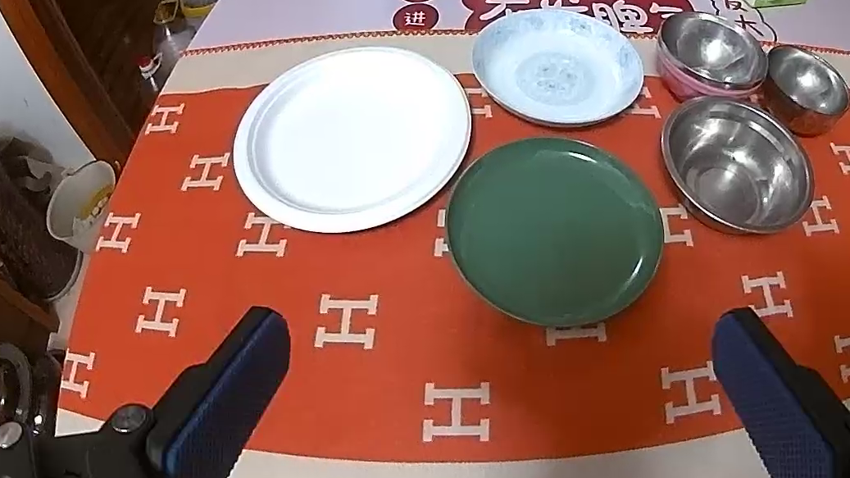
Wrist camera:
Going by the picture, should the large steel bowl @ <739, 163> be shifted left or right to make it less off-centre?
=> left
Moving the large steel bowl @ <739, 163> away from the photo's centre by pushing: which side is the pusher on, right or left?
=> left
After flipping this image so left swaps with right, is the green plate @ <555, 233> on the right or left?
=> left
